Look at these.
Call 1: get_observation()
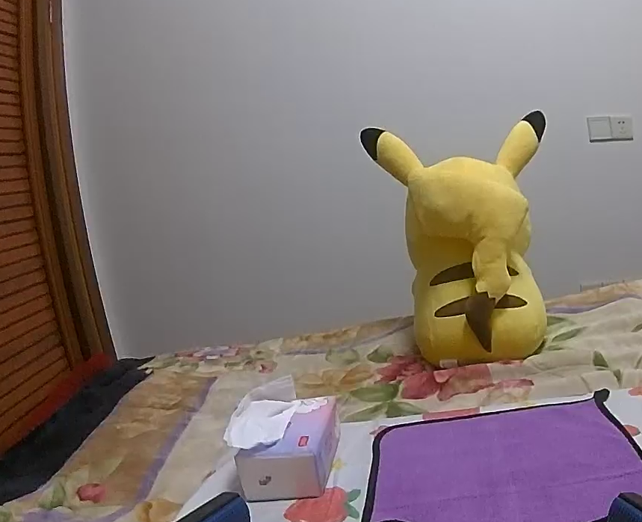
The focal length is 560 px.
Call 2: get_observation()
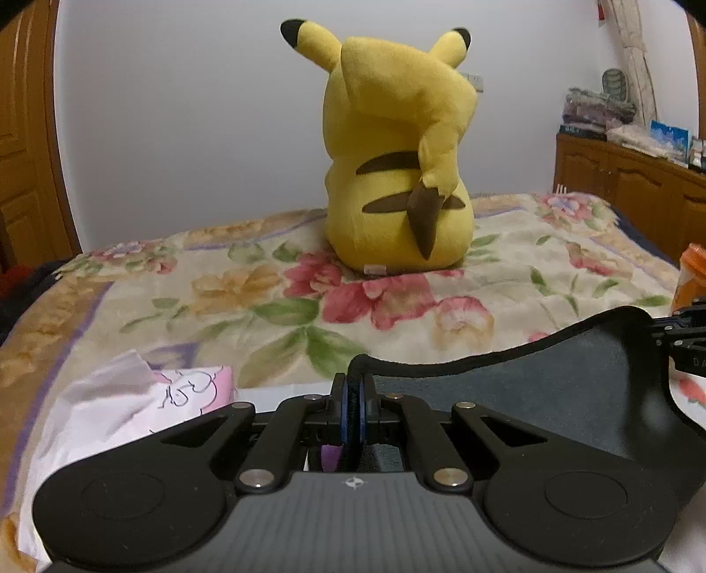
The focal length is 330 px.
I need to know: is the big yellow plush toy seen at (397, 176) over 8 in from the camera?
yes
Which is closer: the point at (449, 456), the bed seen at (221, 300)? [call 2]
the point at (449, 456)
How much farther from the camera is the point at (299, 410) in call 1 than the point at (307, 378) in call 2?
13.5 in
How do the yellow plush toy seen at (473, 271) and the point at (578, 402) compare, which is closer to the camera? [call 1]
the point at (578, 402)
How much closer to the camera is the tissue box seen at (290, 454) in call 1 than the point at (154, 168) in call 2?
24.2 in
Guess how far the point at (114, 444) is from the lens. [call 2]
5.0 in
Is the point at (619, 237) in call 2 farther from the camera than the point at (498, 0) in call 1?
no
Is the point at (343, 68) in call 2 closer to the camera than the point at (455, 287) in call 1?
yes
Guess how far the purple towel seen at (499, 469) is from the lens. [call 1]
20.8 in
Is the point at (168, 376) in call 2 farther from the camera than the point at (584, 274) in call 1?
no
